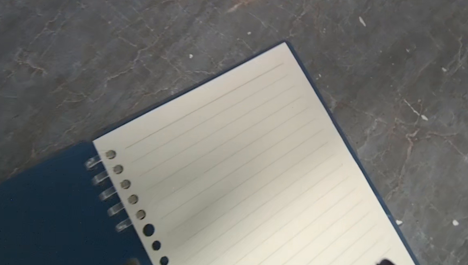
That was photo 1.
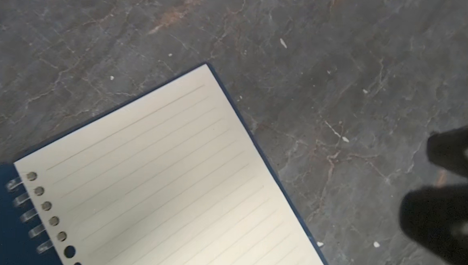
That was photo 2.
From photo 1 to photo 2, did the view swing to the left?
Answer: no
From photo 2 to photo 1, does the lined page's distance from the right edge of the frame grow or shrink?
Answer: shrink
